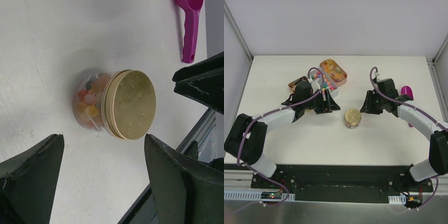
Input: Report the depth value at the spot at pixel (189,61). I need it in cm.
Output: Seen from the camera, the spot at pixel (189,61) lies at a depth of 48 cm.
Input: Please tell me the depth of the spot at pixel (19,92) as seen from the camera. I need it in cm.
Output: The camera is separated from the spot at pixel (19,92) by 20 cm.
Input: What's the depth to the spot at pixel (23,122)? I need it in cm.
Output: Looking through the camera, the spot at pixel (23,122) is about 21 cm away.
